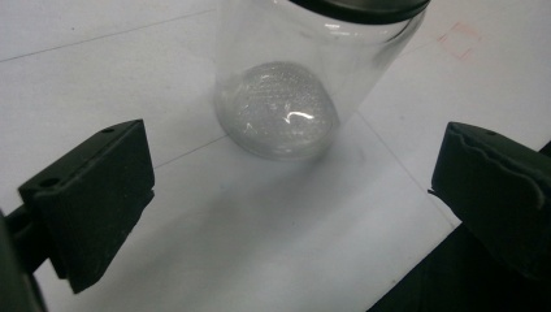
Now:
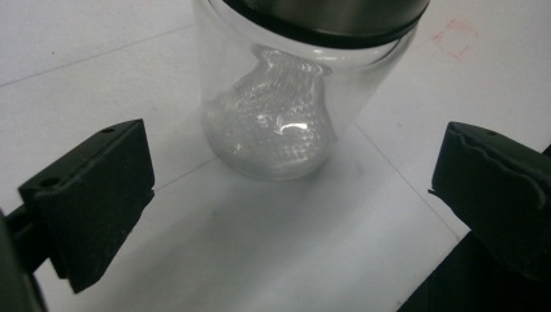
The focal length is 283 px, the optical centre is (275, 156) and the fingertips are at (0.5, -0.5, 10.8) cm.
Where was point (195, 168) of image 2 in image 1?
[205, 144]
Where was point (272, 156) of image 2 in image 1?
[279, 137]
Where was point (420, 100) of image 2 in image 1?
[422, 96]
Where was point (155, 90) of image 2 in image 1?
[169, 69]
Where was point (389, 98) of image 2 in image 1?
[392, 91]
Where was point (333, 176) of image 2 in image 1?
[337, 160]
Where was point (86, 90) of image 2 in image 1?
[103, 65]
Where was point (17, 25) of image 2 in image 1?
[39, 0]
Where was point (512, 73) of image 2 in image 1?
[512, 76]
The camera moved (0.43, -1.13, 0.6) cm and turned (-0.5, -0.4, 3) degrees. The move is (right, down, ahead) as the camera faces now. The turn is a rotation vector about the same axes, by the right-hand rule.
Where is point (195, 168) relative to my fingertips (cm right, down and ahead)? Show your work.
Same point in image 1: (205, 144)
Lens distortion: small
Corrected for the turn = (205, 144) rotated by (0.5, 0.4, -3) degrees = (206, 145)
Shift in y = 145 − 168 = -23 px
Pixels from centre = 145 − 156 = -11 px
Depth = (focal length × move down − pixels from centre × move ahead) ÷ shift = (283 × (-1.13) − (-11) × 0.6) ÷ (-23) = (-319.79 − (-6.6)) ÷ (-23) = -313.19 ÷ (-23) = 13.6 cm
Right of the camera = (x − centre x) × depth ÷ focal length = (195 − 275) × 13.6 ÷ 283 = -3.8 cm
Down from the camera = (y − centre y) × depth ÷ focal length = (168 − 156) × 13.6 ÷ 283 = 0.6 cm
Offset = (right, down, depth) − fingertips = (-3.8, 0.6, 13.6) − (0.5, -0.5, 10.8) = (-4.3, 1.1, 2.8) cm
Between the fingers? no
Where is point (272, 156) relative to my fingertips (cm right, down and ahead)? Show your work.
Same point in image 1: (279, 137)
Lens distortion: small
Corrected for the turn = (279, 137) rotated by (0.5, 0.4, -3) degrees = (280, 134)
Shift in y = 134 − 156 = -22 px
Pixels from centre = 134 − 156 = -22 px
Depth = (focal length × move down − pixels from centre × move ahead) ÷ shift = (283 × (-1.13) − (-22) × 0.6) ÷ (-22) = (-319.79 − (-13.2)) ÷ (-22) = -306.59 ÷ (-22) = 13.9 cm
Right of the camera = (x − centre x) × depth ÷ focal length = (272 − 275) × 13.9 ÷ 283 = -0.1 cm
Down from the camera = (y − centre y) × depth ÷ focal length = (156 − 156) × 13.9 ÷ 283 = 0.0 cm
Offset = (right, down, depth) − fingertips = (-0.1, 0.0, 13.9) − (0.5, -0.5, 10.8) = (-0.6, 0.5, 3.1) cm
Between the fingers? no
